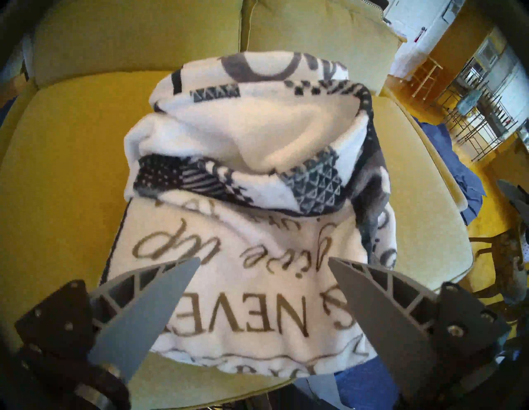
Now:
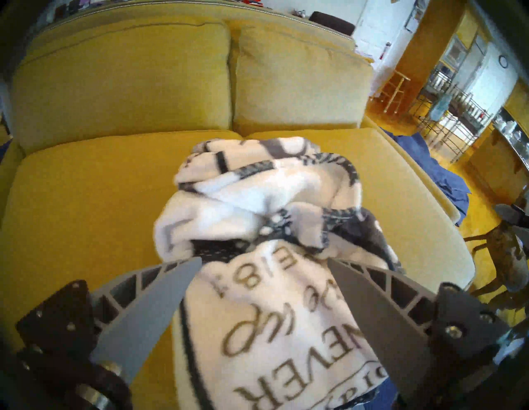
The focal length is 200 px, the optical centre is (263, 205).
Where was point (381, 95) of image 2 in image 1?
[412, 79]
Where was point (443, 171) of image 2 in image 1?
[462, 168]
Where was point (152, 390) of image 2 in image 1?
hidden
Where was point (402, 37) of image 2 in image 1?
[438, 25]
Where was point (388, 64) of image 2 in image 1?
[422, 49]
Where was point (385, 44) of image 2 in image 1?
[420, 29]
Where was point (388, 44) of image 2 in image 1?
[423, 29]
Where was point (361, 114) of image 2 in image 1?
[381, 84]
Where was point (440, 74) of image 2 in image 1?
[472, 69]
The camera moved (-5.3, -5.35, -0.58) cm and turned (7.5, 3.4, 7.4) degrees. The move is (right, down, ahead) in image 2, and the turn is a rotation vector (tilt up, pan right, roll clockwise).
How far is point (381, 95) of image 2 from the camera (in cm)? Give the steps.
Same point in image 1: (412, 79)
Lens distortion: too large to triangulate
Estimated depth ≈ 313.5 cm
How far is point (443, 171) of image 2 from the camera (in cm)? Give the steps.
Same point in image 1: (462, 168)
Lens distortion: too large to triangulate
Estimated depth ≈ 222.8 cm
